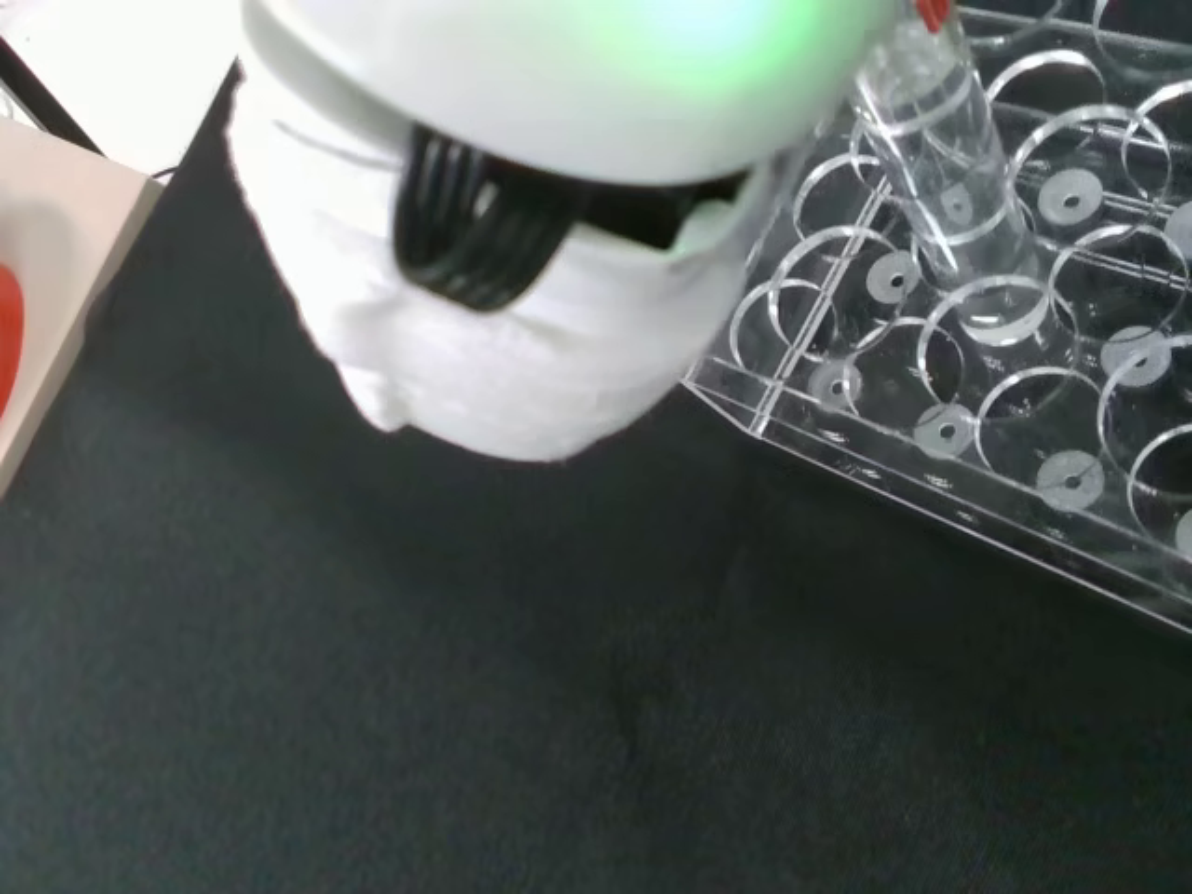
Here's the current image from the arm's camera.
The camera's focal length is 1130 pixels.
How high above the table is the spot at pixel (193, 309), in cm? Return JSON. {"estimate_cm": 0.0}
